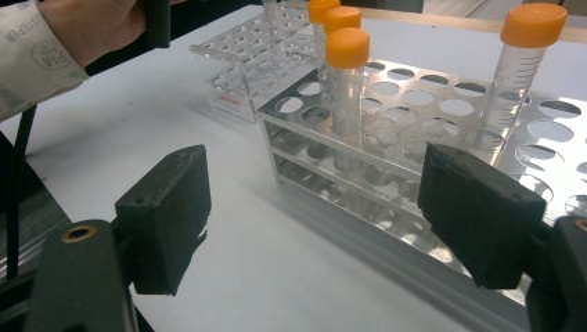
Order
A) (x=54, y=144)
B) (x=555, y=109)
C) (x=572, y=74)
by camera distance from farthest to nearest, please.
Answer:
(x=54, y=144)
(x=572, y=74)
(x=555, y=109)

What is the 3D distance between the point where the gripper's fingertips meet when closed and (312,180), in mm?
124

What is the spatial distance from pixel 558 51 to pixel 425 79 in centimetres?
26.0

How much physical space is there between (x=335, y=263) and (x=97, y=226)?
159 mm

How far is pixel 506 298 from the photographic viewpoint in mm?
156

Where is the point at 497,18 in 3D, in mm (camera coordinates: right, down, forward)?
(1415, -1020, 2066)

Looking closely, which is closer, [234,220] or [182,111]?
[234,220]

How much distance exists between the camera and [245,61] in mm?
282

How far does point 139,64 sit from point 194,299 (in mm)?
442

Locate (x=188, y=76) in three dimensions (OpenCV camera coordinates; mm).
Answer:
(-151, -129, 435)

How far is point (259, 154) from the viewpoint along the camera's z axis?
0.29m

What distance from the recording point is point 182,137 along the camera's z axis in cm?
32.7

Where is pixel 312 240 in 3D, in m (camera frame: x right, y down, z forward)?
(0.013, 0.053, 0.214)

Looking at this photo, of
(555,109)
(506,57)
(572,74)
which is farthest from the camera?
(572,74)

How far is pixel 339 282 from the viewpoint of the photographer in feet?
0.62

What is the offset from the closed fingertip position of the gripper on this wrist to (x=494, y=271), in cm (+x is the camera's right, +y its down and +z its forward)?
(4.1, 2.0, -3.9)

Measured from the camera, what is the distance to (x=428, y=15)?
1.721 ft

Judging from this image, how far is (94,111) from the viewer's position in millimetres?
401

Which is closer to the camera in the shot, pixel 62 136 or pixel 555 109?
pixel 555 109

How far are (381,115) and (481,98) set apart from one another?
6.1 cm

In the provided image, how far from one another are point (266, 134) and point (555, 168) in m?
0.16

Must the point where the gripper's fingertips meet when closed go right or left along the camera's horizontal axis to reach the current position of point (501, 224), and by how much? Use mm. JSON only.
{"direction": "right", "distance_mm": 40}

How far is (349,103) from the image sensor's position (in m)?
0.16

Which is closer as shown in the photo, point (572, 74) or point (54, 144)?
point (572, 74)

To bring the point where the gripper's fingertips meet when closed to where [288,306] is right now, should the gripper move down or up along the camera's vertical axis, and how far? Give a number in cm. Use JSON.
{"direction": "down", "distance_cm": 7.9}

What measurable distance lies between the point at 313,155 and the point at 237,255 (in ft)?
0.29

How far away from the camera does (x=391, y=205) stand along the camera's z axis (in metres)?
0.18
